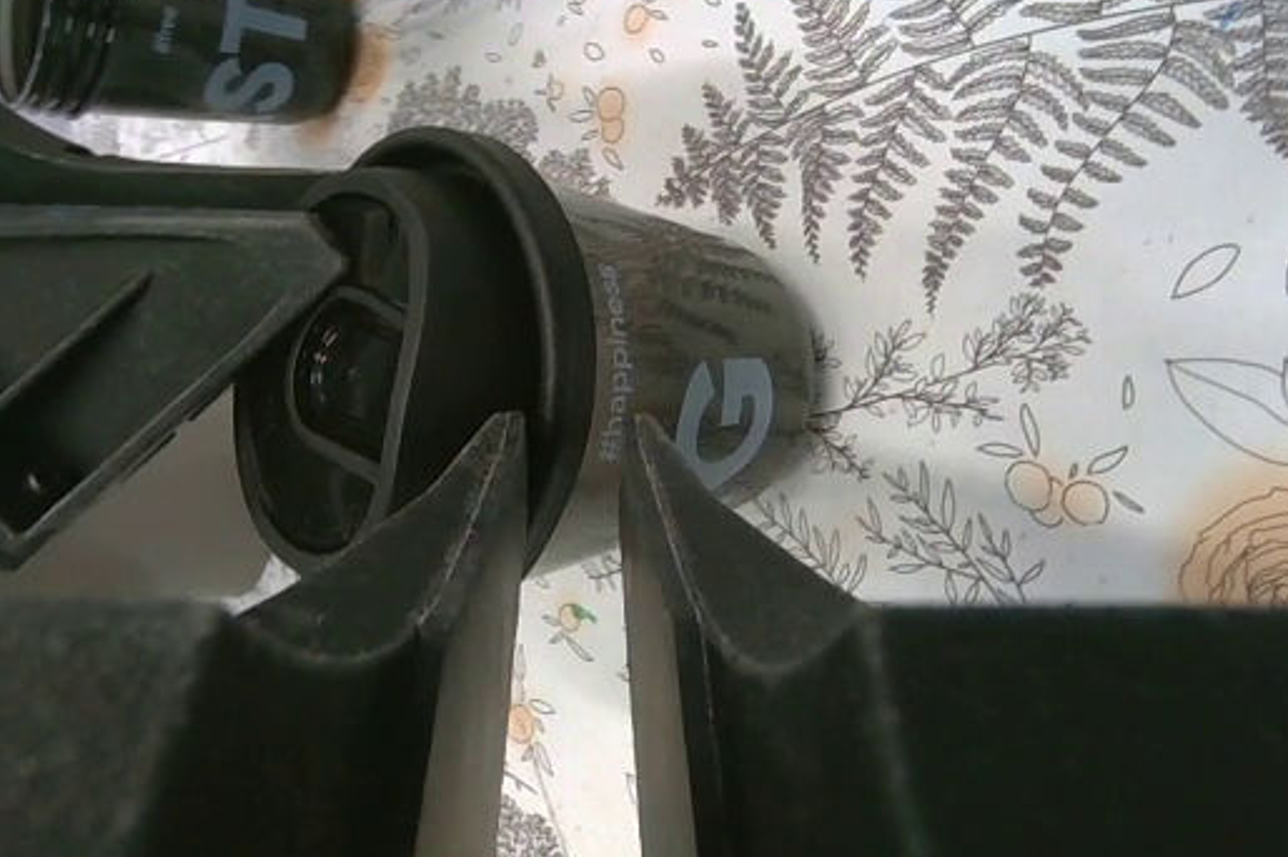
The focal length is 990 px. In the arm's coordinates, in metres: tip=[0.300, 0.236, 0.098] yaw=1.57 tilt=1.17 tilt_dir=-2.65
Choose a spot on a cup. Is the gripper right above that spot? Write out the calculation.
Cup: pixel (126, 41)
Going straight down, the gripper lands at: (586, 440)
Gap right in the image ~ -0.218 m
Gap up in the image ~ 0.119 m
Image right, in the arm's axes = (cos(yaw), sin(yaw)) = (cos(1.57), sin(1.57)) = (0.001, 1.000)
Image up, in the arm's axes = (-sin(yaw), cos(yaw)) = (-1.000, 0.001)
Move = gap right * image right + gap up * image up = -0.218 * (0.001, 1.000) + 0.119 * (-1.000, 0.001) = (-0.119, -0.218) m
New position = tip + move = (0.300, 0.236) + (-0.119, -0.218) = (0.181, 0.018) m
Distance to move = sqrt((-0.119)**2 + (-0.218)**2) = 0.248 m
Lined up (within 0.02 m)? 0.248 >= 0.02, so no
